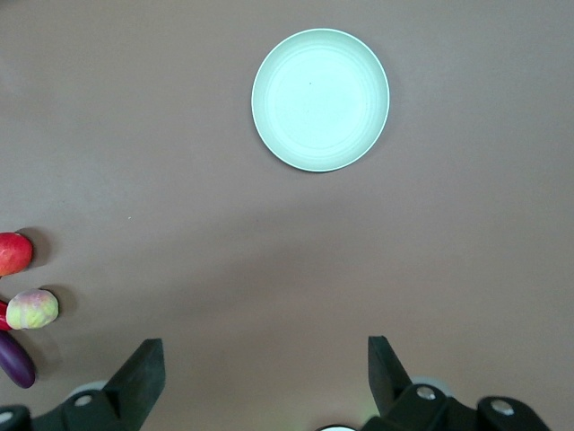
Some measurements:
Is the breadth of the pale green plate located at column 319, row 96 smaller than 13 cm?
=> no
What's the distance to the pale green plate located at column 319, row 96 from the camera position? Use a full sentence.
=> In camera coordinates, the pale green plate located at column 319, row 96 has a depth of 57.9 cm.
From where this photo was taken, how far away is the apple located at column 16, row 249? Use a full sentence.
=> Measured from the camera, the apple located at column 16, row 249 is 60.8 cm away.
